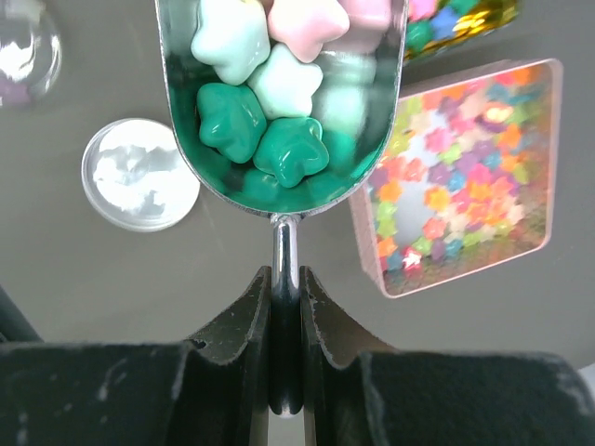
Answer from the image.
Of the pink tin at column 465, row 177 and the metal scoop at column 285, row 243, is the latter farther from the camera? no
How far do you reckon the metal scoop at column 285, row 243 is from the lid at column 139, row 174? around 0.22 m
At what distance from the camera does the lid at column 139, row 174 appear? around 0.29 m
